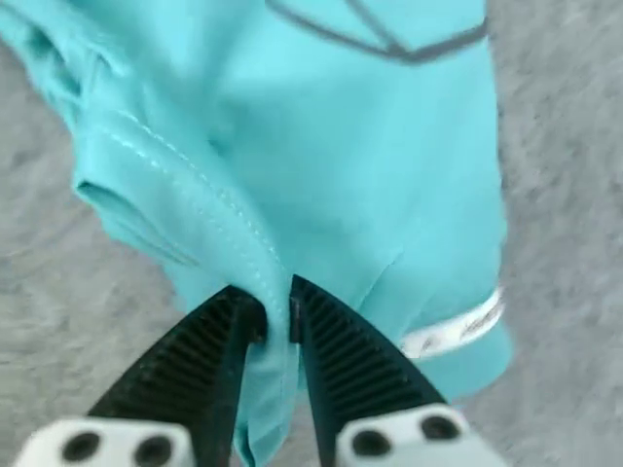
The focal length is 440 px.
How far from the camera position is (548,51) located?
15.0 cm

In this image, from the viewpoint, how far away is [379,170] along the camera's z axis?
14.8cm

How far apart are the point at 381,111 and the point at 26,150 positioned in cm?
11.7

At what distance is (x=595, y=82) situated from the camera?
0.156m

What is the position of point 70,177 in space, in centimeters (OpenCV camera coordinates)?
(-8.0, -1.7, 15.1)

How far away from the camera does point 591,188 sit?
0.174 m

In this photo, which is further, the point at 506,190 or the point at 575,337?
the point at 575,337

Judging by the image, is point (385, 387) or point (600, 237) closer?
point (385, 387)

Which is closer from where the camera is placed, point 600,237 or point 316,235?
point 316,235

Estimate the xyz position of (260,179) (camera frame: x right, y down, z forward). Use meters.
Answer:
(-0.016, -0.016, 0.150)

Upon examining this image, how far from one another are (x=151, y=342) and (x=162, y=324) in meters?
0.011

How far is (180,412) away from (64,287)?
0.369ft

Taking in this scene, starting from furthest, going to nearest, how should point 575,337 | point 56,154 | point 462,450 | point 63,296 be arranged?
point 575,337 > point 63,296 > point 56,154 > point 462,450

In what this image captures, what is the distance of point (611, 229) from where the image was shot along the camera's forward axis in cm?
18.4

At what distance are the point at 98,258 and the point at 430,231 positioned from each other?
123 millimetres

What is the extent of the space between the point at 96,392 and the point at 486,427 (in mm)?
192

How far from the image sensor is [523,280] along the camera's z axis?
0.628 feet

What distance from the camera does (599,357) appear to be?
21.9 centimetres

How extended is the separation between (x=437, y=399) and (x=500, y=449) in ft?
0.650

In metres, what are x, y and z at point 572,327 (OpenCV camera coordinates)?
(0.125, 0.047, 0.208)

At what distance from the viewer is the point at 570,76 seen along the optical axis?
154 mm

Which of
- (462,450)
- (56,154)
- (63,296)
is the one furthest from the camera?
(63,296)

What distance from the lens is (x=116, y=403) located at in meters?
0.082
